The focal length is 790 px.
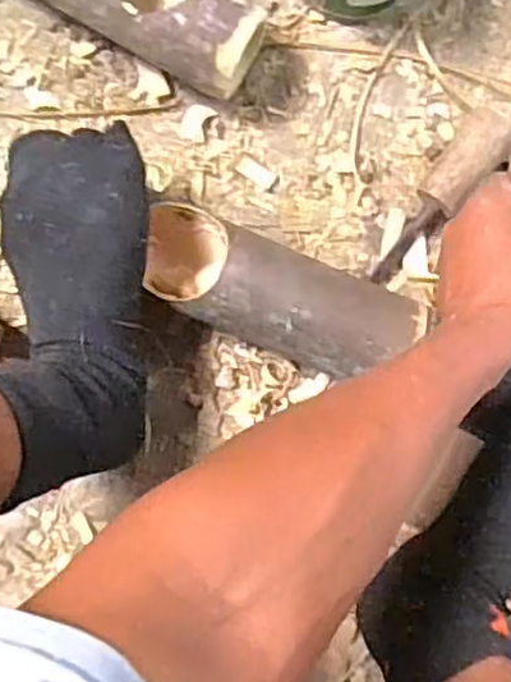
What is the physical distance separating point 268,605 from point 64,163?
0.33m

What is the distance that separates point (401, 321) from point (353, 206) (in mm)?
119

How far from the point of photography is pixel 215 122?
1.961 ft

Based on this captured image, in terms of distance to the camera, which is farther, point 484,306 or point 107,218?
point 107,218

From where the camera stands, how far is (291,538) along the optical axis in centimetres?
28.5

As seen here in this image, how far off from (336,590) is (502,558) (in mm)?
213

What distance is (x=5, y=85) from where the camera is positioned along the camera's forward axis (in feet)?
1.95

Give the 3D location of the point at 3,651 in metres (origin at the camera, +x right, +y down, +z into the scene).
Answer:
(-0.061, 0.076, 0.199)

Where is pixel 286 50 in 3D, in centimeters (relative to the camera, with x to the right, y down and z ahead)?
(2.4, -22.2, 60.0)

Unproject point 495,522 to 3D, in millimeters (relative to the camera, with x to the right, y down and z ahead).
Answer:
(149, 113, 477)

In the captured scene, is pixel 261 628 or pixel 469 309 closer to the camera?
pixel 261 628

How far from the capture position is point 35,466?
1.495 ft

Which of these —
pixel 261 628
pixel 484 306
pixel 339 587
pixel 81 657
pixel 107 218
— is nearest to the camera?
pixel 81 657

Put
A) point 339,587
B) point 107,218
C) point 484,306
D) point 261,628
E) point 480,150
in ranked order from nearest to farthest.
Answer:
point 261,628 < point 339,587 < point 484,306 < point 107,218 < point 480,150

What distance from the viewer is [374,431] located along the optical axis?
1.098ft

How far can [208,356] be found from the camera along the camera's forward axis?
0.59 metres

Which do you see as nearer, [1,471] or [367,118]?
[1,471]

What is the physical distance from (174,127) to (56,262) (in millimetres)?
163

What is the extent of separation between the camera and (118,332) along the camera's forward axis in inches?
19.46

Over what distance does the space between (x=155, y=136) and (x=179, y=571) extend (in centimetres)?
41.2

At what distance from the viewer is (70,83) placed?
0.60 meters

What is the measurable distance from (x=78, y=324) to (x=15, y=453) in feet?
0.32

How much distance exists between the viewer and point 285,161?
23.53 inches
